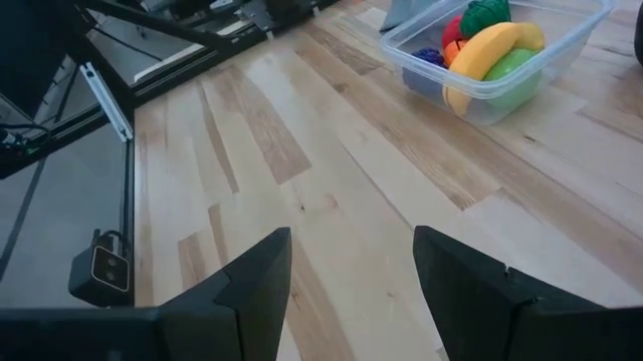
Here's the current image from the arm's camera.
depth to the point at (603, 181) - 26.5 cm.
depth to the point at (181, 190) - 42.9 cm.
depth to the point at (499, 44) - 31.3 cm.
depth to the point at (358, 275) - 27.7 cm.
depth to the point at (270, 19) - 66.1 cm.
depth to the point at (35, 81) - 329.9 cm.
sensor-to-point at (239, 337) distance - 6.0 cm.
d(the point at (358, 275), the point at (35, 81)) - 437.5 cm.
